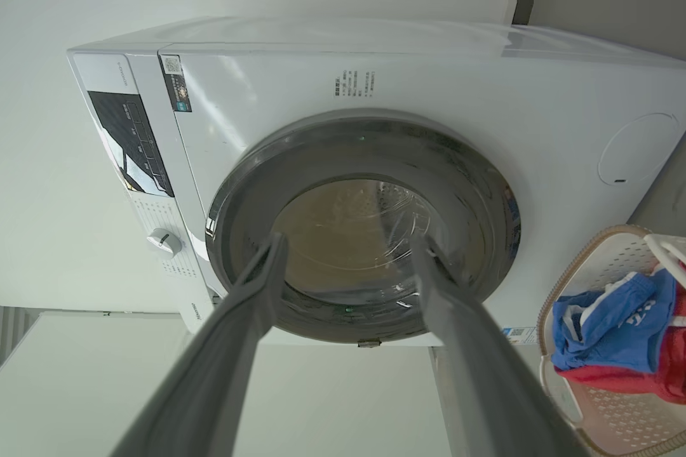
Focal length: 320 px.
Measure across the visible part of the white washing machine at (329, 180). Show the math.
True size ≈ 80.3 cm
Edge pixels: (119, 176), (647, 188)
Size in pixels = sqrt((647 - 119)^2 + (188 - 176)^2) = 528 px
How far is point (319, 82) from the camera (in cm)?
36.8
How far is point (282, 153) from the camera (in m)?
0.375
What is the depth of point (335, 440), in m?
1.184
